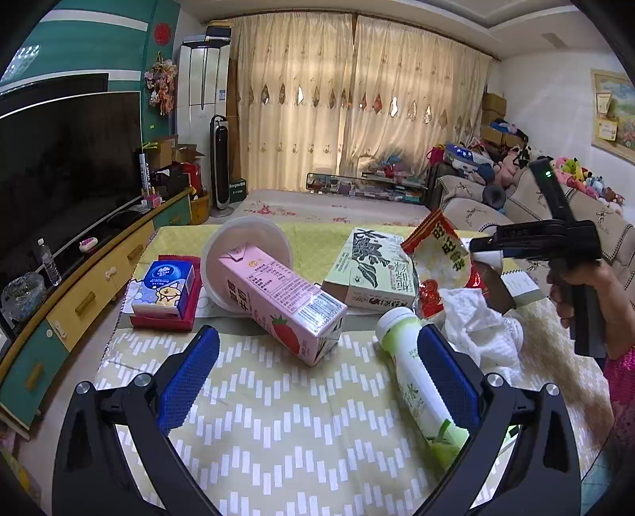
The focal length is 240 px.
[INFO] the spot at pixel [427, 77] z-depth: 190.0 cm
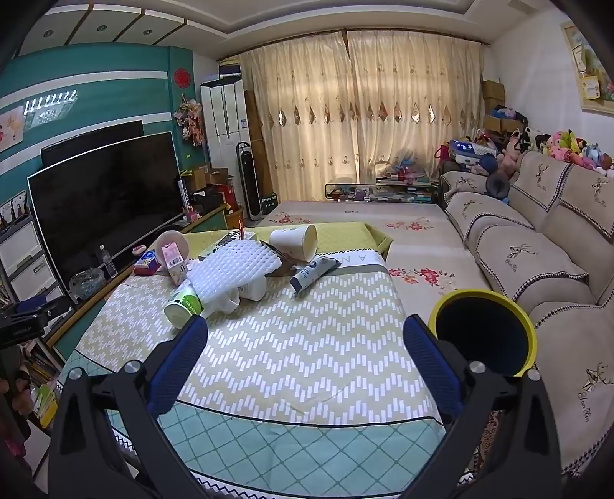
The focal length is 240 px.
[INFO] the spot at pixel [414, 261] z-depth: 134.7 cm
